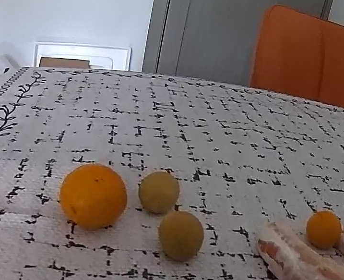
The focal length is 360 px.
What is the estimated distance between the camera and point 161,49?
5.560 ft

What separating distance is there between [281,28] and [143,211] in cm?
68.3

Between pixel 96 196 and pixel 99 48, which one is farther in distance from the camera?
pixel 99 48

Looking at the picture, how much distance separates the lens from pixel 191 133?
1.130 feet

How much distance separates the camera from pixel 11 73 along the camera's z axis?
1.513 feet

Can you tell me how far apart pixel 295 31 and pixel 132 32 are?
1.012m

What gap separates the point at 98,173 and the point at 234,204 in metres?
0.105

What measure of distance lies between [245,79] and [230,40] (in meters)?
0.221

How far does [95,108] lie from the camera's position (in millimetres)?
369

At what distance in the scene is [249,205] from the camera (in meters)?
0.252

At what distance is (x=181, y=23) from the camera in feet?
5.427

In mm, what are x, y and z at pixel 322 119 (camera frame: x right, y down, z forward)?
(209, -34, 470)

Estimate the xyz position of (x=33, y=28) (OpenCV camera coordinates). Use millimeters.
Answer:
(-659, -556, 1577)

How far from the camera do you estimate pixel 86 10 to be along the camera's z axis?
1.582 metres

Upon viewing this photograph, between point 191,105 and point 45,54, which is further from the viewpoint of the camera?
point 45,54

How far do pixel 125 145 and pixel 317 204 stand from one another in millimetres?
165

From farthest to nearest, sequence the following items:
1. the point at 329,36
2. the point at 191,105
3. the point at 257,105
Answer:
the point at 329,36 > the point at 257,105 > the point at 191,105

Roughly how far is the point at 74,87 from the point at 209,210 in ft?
0.880

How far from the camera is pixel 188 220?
0.192 m

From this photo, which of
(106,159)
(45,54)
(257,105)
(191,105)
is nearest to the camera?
(106,159)

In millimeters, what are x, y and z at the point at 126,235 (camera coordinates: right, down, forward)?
(-27, 55, 203)

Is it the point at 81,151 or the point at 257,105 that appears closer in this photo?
the point at 81,151

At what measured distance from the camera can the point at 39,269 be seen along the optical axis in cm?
16.5
